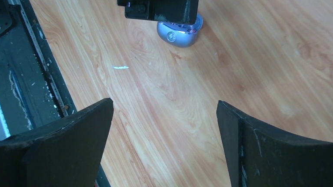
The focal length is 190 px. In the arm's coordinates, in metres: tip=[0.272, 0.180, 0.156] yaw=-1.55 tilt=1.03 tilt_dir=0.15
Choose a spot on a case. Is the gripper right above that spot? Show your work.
Case: at (179, 34)
Spot straight below the gripper: (187, 105)
Gap right in the picture ≈ -0.006 m
Gap up in the picture ≈ 0.101 m
Picture right, in the arm's axes = (cos(yaw), sin(yaw)) = (cos(-1.55), sin(-1.55)) = (0.021, -1.000)
Picture up, in the arm's axes = (-sin(yaw), cos(yaw)) = (1.000, 0.021)
Move = gap right * picture right + gap up * picture up = -0.006 * (0.021, -1.000) + 0.101 * (1.000, 0.021) = (0.101, 0.008) m
Goal = tip + move = (0.272, 0.180) + (0.101, 0.008) = (0.373, 0.188) m
Length of the move = sqrt(0.101^2 + 0.008^2) = 0.101 m
Lined up (within 0.02 m)? 0.101 >= 0.02, so no
